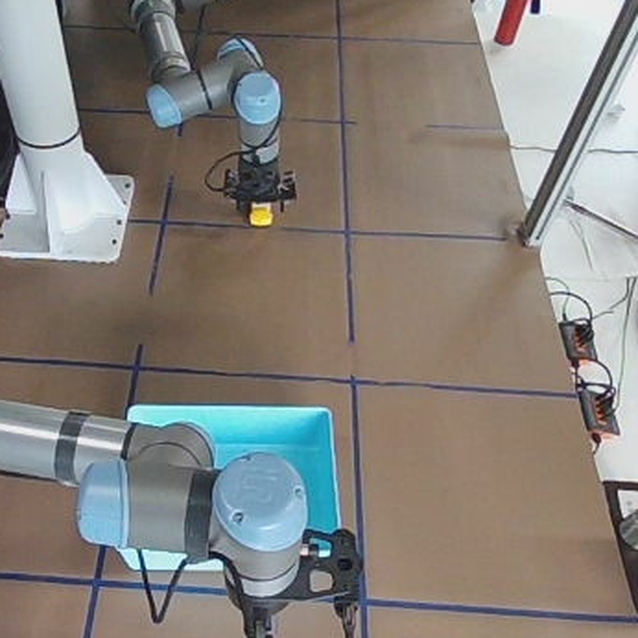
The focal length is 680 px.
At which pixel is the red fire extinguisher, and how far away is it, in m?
(513, 11), 2.048 m
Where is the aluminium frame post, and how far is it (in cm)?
(624, 45), 108.8 cm
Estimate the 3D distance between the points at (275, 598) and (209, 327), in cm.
73.5
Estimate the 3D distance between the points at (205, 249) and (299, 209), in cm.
24.3
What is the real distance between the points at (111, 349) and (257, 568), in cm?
76.7
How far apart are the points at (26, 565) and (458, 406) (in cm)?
77.4
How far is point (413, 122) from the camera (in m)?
1.69
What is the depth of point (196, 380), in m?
1.24
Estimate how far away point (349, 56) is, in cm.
187.1
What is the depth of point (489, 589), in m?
1.02
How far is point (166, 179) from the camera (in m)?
1.57
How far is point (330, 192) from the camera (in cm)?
154.3
